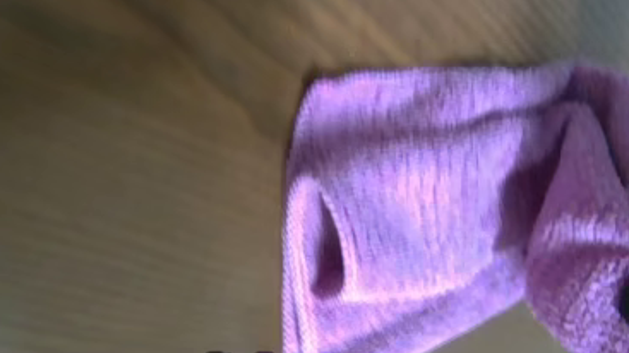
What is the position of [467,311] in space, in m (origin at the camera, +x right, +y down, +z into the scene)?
(0.068, 0.062, 0.265)

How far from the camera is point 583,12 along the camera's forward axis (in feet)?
1.00

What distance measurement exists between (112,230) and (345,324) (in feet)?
0.34

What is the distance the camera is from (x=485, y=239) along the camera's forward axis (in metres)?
0.25

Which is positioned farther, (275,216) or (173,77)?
(275,216)

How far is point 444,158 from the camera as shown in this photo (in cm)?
22.9

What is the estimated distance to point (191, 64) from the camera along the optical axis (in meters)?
0.16

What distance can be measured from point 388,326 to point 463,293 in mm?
45

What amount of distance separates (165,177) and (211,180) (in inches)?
0.64

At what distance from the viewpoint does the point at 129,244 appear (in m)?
0.15

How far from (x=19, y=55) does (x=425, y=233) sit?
160 mm

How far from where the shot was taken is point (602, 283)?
0.21 meters

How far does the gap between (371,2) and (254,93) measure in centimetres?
5.9

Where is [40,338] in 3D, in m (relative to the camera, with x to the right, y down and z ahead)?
(-0.075, 0.044, 0.142)

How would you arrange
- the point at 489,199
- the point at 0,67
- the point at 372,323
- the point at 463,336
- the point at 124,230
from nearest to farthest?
the point at 0,67 → the point at 124,230 → the point at 372,323 → the point at 489,199 → the point at 463,336

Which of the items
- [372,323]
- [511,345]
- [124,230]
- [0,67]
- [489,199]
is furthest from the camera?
[511,345]

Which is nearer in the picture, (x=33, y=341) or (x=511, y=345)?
(x=33, y=341)

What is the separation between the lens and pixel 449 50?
237 mm

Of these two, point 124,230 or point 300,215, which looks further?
point 300,215

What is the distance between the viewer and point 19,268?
13.5cm

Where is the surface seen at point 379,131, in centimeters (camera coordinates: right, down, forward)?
(2.3, -1.7, 21.0)

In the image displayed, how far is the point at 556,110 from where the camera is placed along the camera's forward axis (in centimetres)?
27.0

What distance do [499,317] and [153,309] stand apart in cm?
20.9
